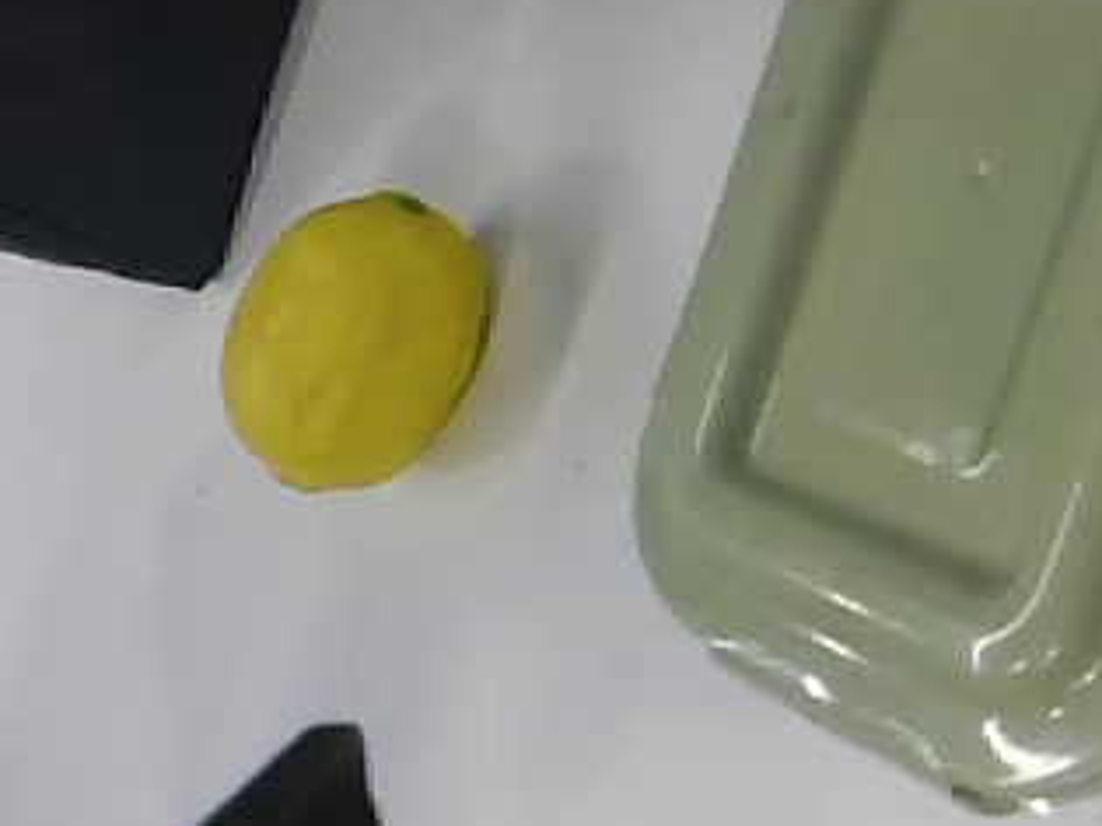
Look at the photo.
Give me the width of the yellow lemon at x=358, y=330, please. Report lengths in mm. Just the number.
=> 50
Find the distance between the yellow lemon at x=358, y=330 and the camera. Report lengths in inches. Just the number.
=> 14.1
